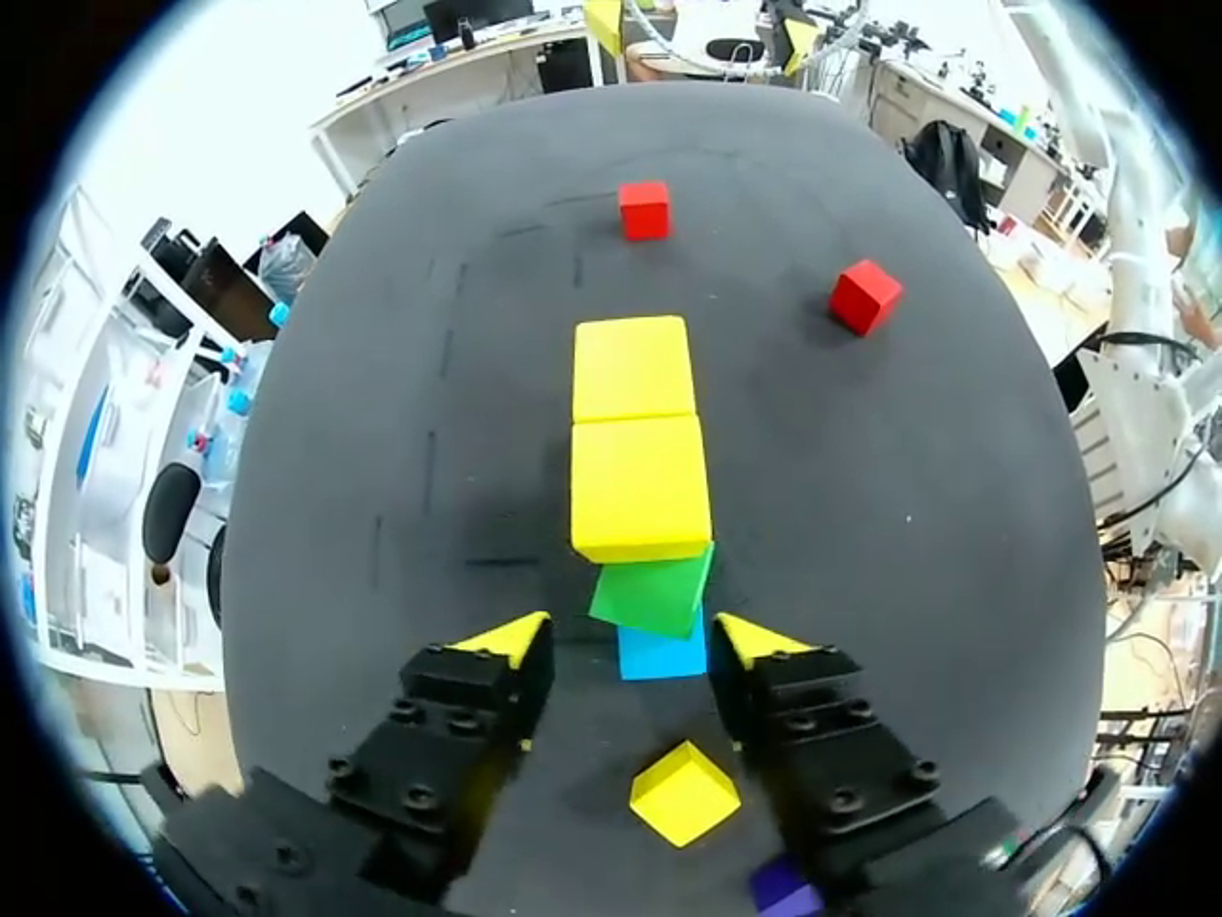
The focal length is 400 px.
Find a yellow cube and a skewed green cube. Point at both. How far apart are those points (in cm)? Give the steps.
Yellow cube: at (638, 469), depth ≈ 9.1 cm
Skewed green cube: at (652, 597), depth ≈ 10.8 cm
Gap across the image ≈ 3.6 cm
Depth gap = 10.8 - 9.1 = 1.7 cm
Distance = √(gap across the image² + depth gap²) = √(3.6² + 1.7²) = 4.0 cm
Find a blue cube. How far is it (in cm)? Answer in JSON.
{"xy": [646, 654], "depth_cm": 12.9}
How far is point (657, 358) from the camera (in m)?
0.10
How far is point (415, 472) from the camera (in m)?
0.19
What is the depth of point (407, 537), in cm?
18.2
